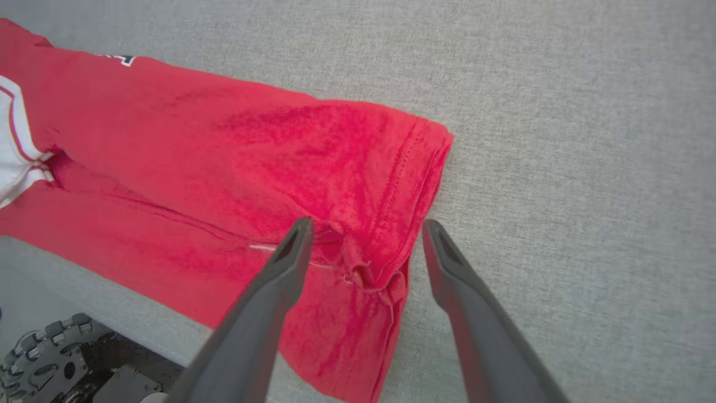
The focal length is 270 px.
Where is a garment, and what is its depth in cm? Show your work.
Pixel: (170, 161)
Opposite edges: (164, 303), (226, 77)
Span in the image = √((226 − 164)² + (303 − 77)²) = 234 px
Physical span ≈ 14.7 cm
Depth = focal length × physical span / span in the image = 270 × 14.7 / 234 = 17.0 cm
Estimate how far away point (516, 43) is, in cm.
15.8
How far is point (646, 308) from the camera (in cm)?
12.0
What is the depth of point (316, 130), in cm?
15.2
